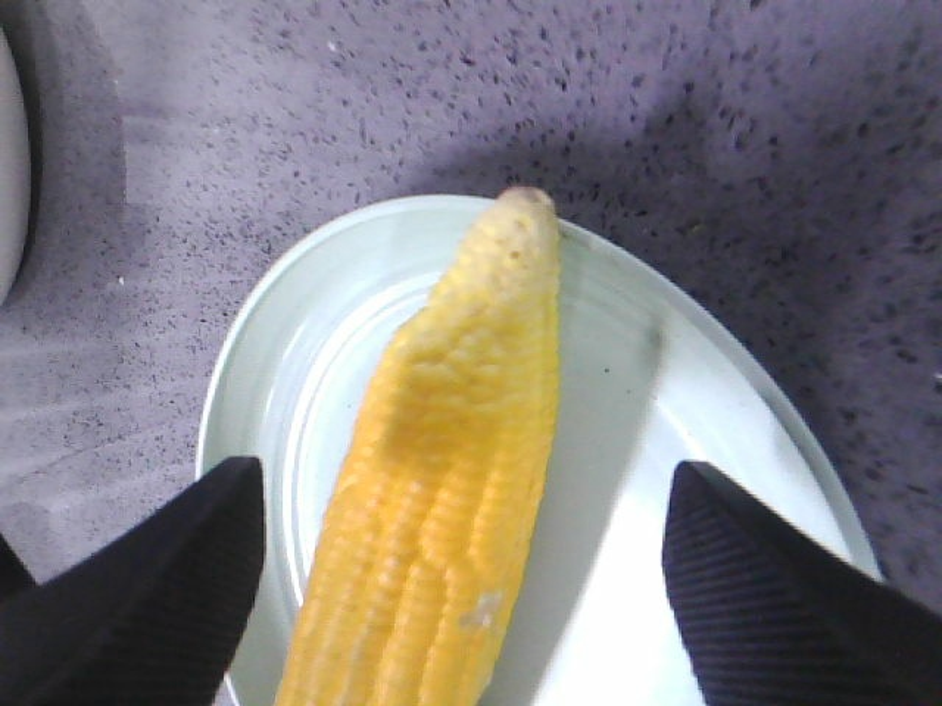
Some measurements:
Describe the move, relative to the hand, that would put the fingertips at the cream plate @ <663, 389>. In cm, please. Answer in JSON. Positive means right and down and forward.
Answer: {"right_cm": 4.0, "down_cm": -0.5, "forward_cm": 3.4}
How much does the wrist need to advance for the fingertips to be even with the golden cob? In cm, please. Answer in JSON.
Answer: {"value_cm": 1.3}
how far should the hand go to the side and up or down to be in front of the golden cob
In cm, please. Answer in JSON. Positive means right and down.
Answer: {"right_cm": -0.9, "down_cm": 1.8}
